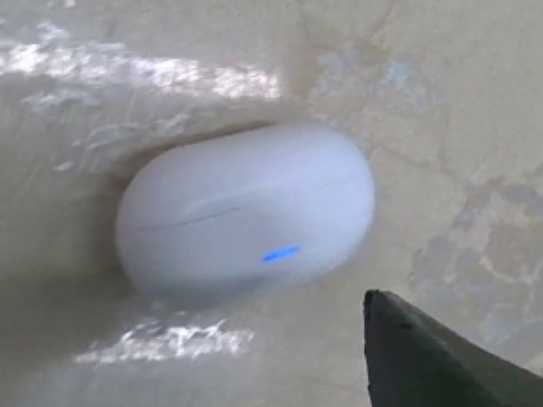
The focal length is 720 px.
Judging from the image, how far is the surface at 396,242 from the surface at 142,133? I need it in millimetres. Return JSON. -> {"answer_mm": 86}
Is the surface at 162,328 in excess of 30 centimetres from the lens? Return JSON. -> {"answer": false}
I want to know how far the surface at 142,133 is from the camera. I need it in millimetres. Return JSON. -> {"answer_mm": 174}
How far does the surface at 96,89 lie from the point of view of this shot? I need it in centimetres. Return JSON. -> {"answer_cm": 16.7}
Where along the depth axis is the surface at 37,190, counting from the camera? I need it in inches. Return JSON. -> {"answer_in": 6.4}
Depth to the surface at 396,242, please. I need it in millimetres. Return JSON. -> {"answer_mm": 218}
